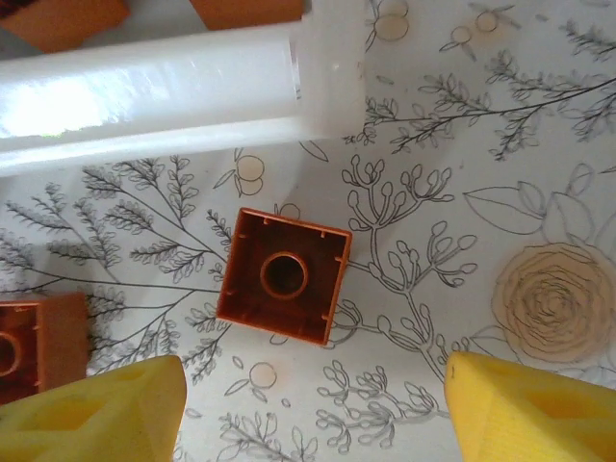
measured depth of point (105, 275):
0.13 metres.
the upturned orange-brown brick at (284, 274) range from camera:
0.11 metres.
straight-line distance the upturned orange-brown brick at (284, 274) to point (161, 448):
0.05 metres.
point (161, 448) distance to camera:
0.08 metres.
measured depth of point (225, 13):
0.11 metres.
